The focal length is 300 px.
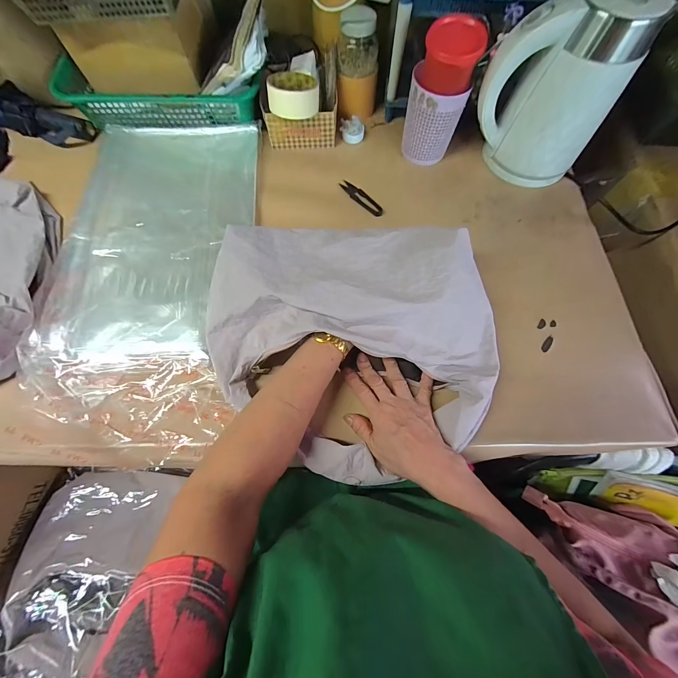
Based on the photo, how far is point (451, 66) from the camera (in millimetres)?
414

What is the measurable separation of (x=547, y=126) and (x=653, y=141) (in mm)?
316

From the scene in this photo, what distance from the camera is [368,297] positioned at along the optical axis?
357mm

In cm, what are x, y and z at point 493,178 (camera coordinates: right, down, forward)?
(28.0, -29.2, 54.2)

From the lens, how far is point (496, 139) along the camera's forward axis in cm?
50.3

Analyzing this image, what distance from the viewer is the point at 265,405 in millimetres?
303

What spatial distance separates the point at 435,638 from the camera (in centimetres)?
17.2

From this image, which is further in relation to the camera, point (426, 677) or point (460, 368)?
point (460, 368)

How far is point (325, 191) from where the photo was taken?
52.5 centimetres

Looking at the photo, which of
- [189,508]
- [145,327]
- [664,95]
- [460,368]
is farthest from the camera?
[664,95]

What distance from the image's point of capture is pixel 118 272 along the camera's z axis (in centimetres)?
43.8

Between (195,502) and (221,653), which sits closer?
(221,653)

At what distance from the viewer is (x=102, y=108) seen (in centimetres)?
52.7

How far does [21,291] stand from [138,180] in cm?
24.2

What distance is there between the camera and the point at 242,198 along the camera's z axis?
0.50 metres

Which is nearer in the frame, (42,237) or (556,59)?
(556,59)

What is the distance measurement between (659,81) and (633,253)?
1.015ft

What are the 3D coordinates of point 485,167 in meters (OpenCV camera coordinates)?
(0.268, -0.314, 0.549)

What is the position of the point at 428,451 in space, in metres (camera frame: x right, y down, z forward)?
(0.097, 0.121, 0.322)

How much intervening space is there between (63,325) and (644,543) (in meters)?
0.79

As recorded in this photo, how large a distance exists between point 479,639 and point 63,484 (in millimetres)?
852

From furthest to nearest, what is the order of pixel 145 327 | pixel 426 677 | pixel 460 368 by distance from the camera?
pixel 145 327 → pixel 460 368 → pixel 426 677

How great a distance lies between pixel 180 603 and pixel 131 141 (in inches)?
26.41
